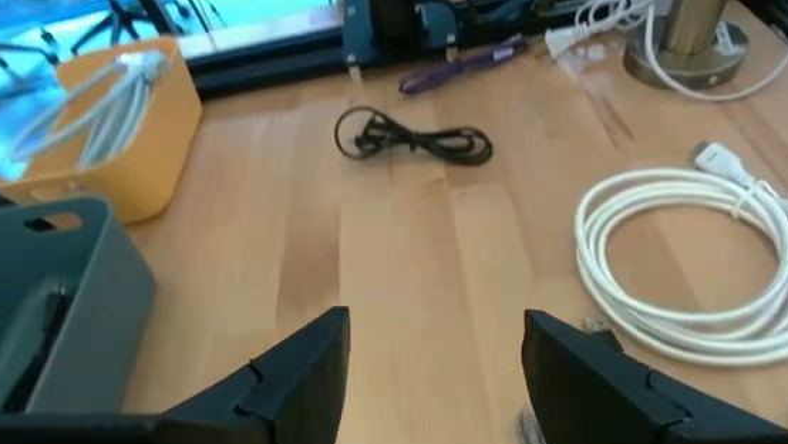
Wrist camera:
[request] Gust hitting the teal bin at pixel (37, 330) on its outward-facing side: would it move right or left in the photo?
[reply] Right
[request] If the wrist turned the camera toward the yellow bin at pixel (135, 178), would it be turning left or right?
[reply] Left
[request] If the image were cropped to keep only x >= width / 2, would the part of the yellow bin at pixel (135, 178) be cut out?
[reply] Yes
